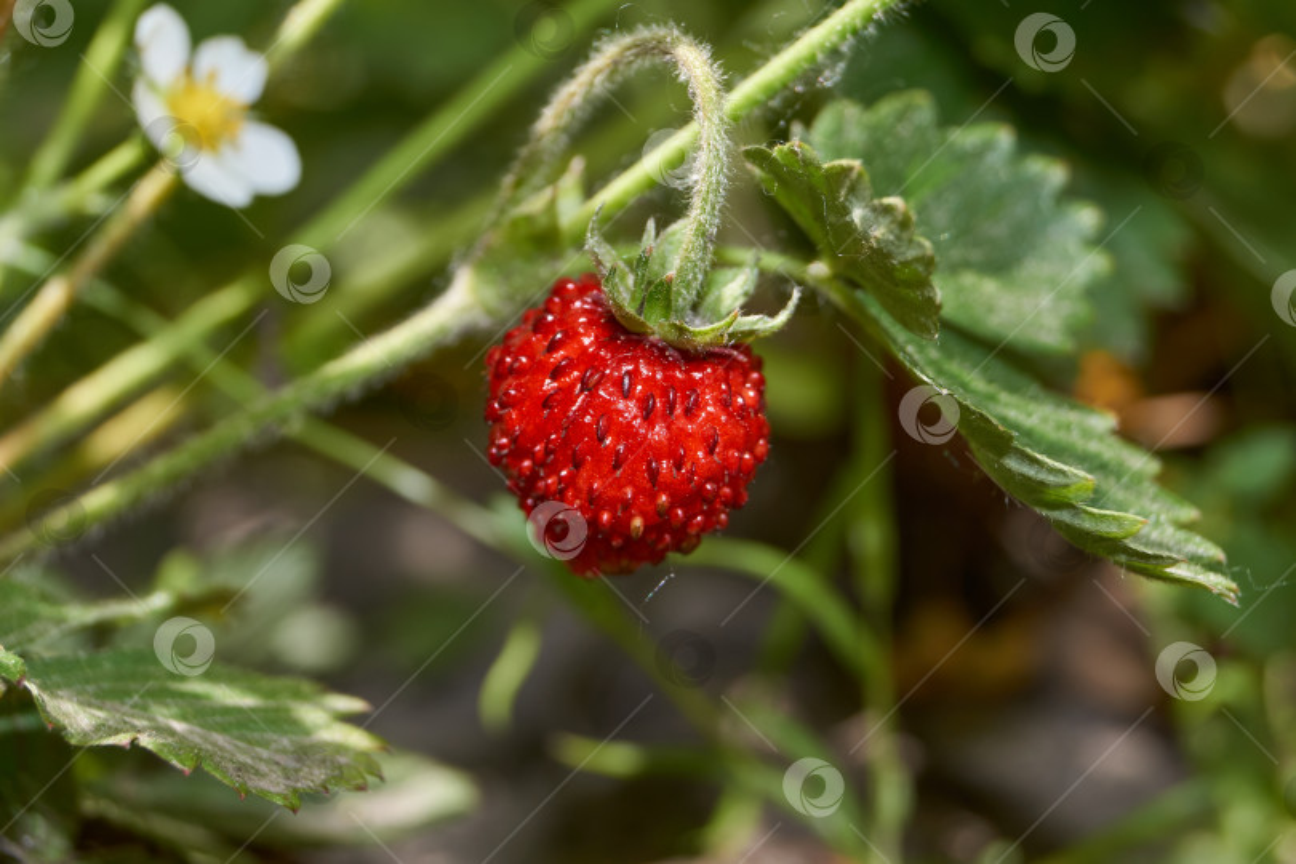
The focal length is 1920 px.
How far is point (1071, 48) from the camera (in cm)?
12.5
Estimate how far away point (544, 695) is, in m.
0.143
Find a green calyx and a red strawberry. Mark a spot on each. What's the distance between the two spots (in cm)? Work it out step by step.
Green calyx: pixel (676, 301), depth ≈ 8.7 cm
Red strawberry: pixel (621, 431), depth ≈ 8.7 cm
Difference in the image plane ≈ 0.6 cm
Depth difference = 8.7 - 8.7 = 0.0 cm
Distance = √(difference in the image plane² + depth difference²) = √(0.6² + 0.0²) = 0.6 cm
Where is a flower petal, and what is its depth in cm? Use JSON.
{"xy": [264, 159], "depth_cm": 11.4}
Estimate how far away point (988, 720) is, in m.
0.144
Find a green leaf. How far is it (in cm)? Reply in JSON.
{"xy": [1056, 456], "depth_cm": 9.5}
